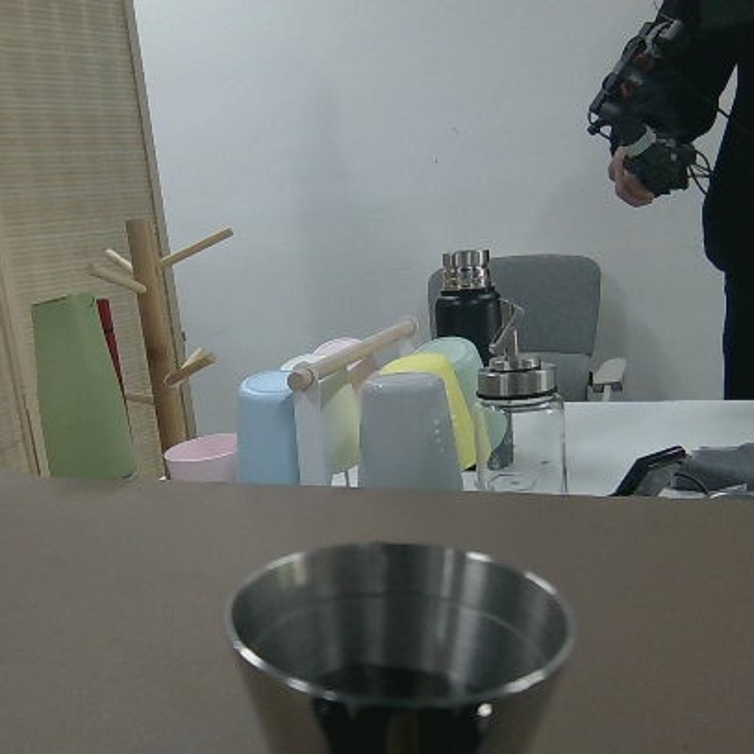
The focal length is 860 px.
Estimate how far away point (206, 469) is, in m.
0.690
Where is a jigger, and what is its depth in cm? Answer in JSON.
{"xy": [402, 662], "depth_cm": 18.0}
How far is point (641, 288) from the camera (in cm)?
225.0
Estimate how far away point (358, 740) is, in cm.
14.3
